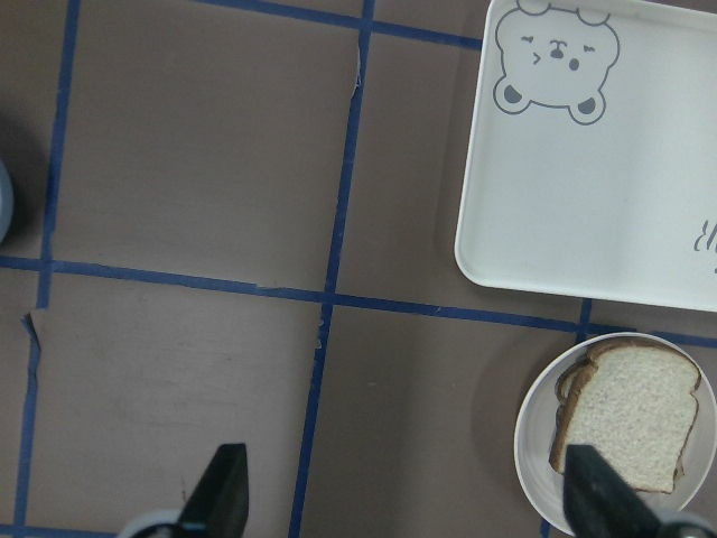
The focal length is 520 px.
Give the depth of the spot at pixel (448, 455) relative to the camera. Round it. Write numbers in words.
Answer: forty-nine centimetres
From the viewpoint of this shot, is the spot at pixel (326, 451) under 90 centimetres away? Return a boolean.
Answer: true
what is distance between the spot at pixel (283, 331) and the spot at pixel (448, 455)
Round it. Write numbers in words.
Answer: nineteen centimetres
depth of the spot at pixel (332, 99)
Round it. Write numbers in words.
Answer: forty-five centimetres
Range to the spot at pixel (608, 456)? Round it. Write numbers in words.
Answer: forty-eight centimetres
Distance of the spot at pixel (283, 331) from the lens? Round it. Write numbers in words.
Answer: forty-six centimetres
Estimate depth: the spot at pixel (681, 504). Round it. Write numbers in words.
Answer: forty-nine centimetres
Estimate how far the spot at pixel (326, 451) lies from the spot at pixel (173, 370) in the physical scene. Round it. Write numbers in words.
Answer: sixteen centimetres
